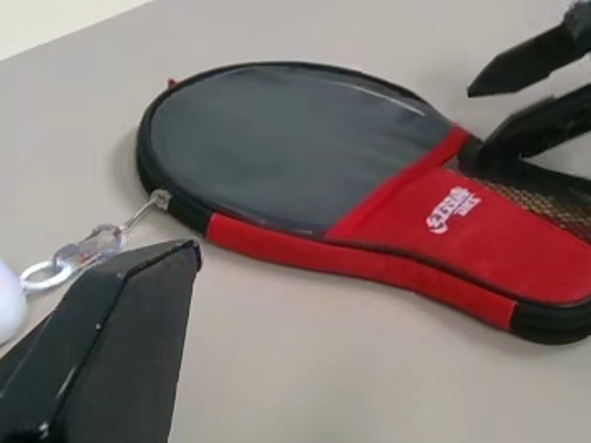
(1) Which one is less deep in the scene, the spot at <311, 440> or the spot at <48, 342>?
Solution: spot at <48, 342>
(2) What distance is there between the spot at <122, 171> and the spot at <314, 131> (centimetres)? Just the number.
Solution: 11.1
(3) How far back from the lens is the spot at <102, 355> (centimetres)? Just the number.
Solution: 6.9
(4) Say which is more distant from the camera: the spot at <341, 165> or the spot at <276, 80>.
Solution: spot at <276, 80>
(5) So is the spot at <122, 171> further from the camera than 70 cm, would you say?
Solution: No.
